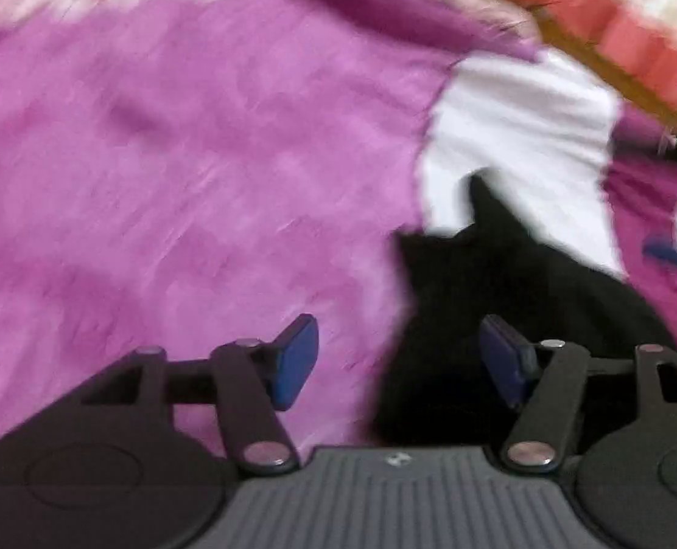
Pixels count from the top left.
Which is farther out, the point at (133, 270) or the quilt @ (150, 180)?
the quilt @ (150, 180)
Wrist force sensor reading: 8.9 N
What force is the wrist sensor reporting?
The wrist sensor is reporting 8.9 N.
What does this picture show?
A dark two-fingered gripper is in front of a large purple-pink cloth, with a white patch and a black shape with pointed tips on the right.
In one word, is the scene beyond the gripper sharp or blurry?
Blurry
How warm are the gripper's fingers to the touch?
Can't tell from a photo
